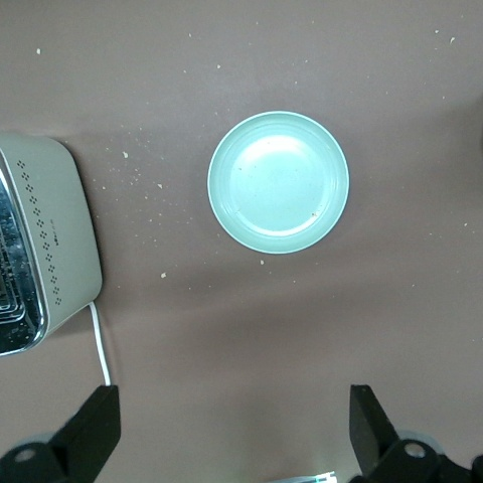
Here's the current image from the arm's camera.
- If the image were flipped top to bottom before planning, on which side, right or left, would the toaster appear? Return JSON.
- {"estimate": "left"}
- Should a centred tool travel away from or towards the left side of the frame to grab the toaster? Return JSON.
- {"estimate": "towards"}
